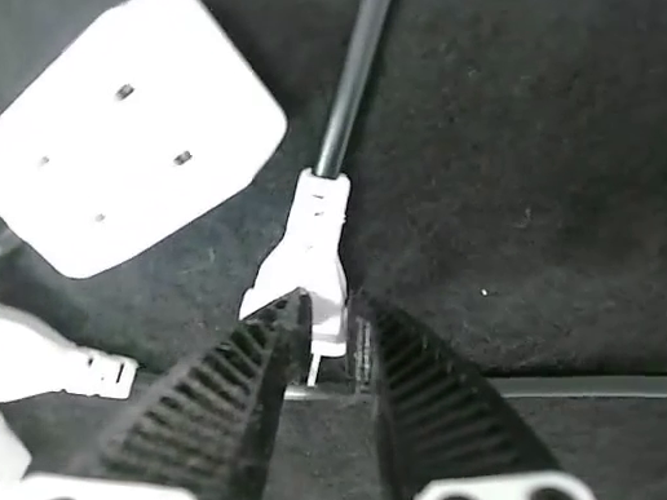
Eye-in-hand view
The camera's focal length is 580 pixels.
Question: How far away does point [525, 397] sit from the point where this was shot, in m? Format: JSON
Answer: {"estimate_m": 0.141}

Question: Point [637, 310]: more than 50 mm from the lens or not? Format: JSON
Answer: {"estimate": true}

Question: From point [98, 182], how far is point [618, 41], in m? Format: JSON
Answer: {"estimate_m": 0.092}

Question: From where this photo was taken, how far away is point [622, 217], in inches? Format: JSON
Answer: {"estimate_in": 4.5}

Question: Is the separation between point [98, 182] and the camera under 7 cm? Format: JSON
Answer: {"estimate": false}

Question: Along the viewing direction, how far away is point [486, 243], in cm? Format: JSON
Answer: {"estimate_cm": 12.0}

